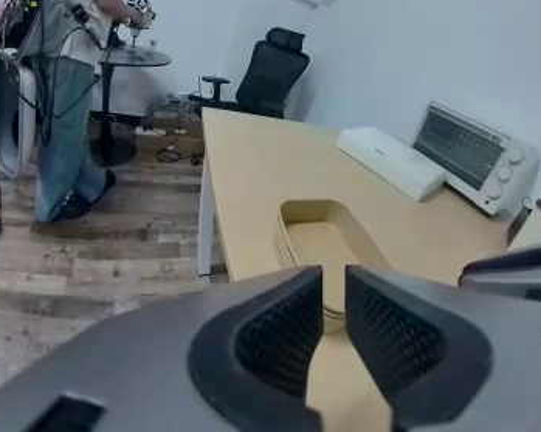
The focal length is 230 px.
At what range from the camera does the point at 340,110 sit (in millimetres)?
1513

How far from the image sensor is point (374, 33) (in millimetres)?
1093

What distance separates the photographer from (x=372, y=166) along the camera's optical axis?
2.036 ft

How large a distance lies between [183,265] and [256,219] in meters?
0.896

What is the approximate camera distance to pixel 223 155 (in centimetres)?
50.4

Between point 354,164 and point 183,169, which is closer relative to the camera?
point 354,164

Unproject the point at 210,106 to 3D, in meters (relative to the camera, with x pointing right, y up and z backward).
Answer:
(-0.501, 0.820, -1.700)

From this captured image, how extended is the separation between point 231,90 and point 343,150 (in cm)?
163.9

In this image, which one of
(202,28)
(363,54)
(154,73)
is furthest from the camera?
(154,73)

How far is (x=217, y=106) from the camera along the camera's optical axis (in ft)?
5.612

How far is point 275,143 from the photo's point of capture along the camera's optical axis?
0.621 metres

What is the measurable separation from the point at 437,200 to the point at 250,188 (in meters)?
0.535

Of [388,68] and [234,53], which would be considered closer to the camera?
[388,68]

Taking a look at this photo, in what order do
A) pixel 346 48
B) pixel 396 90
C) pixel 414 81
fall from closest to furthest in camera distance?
pixel 414 81 < pixel 396 90 < pixel 346 48

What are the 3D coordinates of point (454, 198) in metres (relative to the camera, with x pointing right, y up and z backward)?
(0.583, 0.023, -0.609)

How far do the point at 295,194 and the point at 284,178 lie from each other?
53mm

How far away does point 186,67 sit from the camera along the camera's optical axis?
172.6 cm

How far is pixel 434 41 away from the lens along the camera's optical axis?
0.749 meters

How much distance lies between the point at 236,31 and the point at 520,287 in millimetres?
2199

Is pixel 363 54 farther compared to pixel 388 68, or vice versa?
pixel 363 54

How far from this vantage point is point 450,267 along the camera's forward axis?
0.365m

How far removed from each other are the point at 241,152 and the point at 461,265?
1.726 ft

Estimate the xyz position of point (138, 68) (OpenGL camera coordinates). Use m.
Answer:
(-1.157, 1.111, -1.632)
